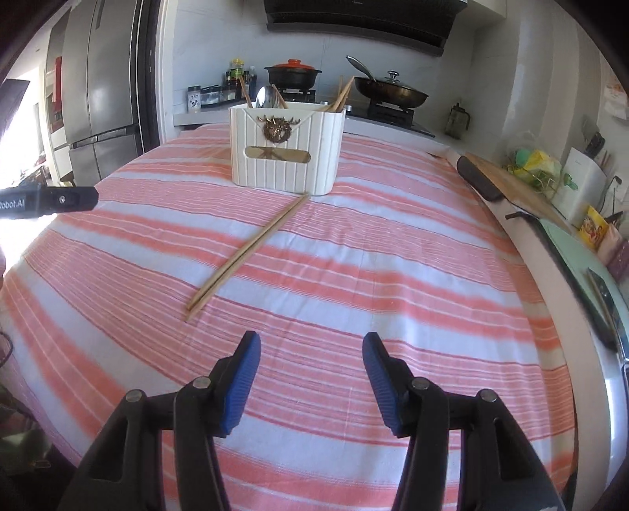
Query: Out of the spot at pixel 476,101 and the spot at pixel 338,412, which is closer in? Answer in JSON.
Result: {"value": "spot at pixel 338,412"}
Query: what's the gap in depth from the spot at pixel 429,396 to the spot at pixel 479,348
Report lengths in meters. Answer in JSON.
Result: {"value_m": 0.111}
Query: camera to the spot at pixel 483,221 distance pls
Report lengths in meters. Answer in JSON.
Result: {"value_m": 0.365}
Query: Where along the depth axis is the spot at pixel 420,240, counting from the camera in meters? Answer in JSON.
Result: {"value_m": 0.288}
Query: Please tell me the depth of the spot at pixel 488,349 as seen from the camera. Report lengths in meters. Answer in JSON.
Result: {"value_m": 0.177}
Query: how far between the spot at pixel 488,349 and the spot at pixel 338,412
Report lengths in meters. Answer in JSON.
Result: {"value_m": 0.158}
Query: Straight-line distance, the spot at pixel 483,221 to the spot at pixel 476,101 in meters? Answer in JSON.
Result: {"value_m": 0.907}
